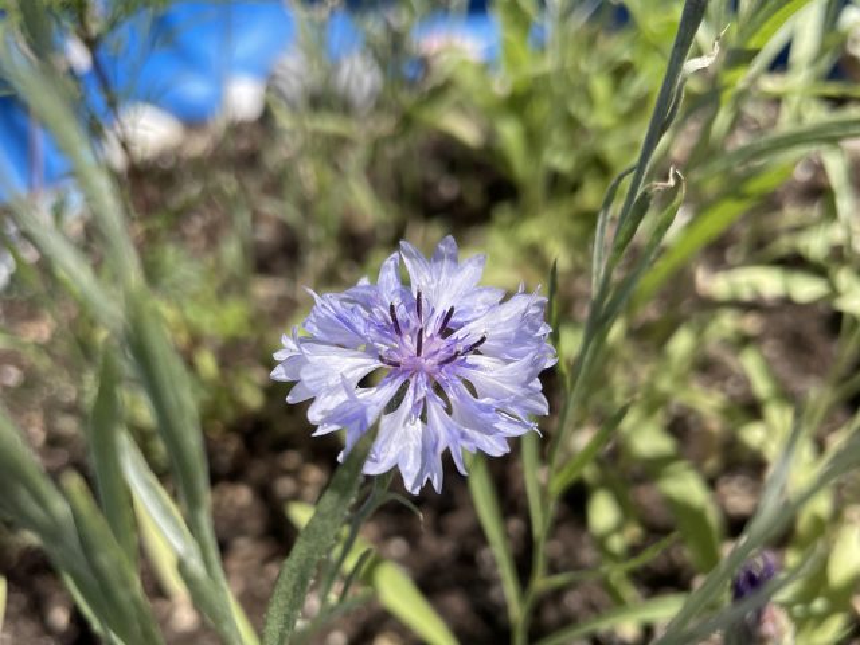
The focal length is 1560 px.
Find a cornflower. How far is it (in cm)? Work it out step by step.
Pixel: (422, 363)
Edges: (272, 374), (554, 358)
Apparent span = √((554 - 272)² + (374 - 358)²) = 282 px
Physical span ≈ 4.1 cm
Depth = focal length × physical span / apparent span = 1560 × 4.1 / 282 = 22.7 cm
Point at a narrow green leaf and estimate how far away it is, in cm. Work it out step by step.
Pixel: (109, 456)
Edges: (106, 346), (131, 561)
Apparent span = √((131 - 106)² + (561 - 346)²) = 216 px
Physical span ≈ 3.0 cm
Depth = focal length × physical span / apparent span = 1560 × 3.0 / 216 = 21.7 cm
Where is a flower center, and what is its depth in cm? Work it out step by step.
Pixel: (425, 343)
Edges: (380, 354), (485, 341)
Apparent span = √((485 - 380)² + (354 - 341)²) = 106 px
Physical span ≈ 1.6 cm
Depth = focal length × physical span / apparent span = 1560 × 1.6 / 106 = 23.5 cm
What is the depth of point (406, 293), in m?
0.234
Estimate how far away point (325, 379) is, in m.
0.223
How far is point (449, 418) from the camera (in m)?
0.222
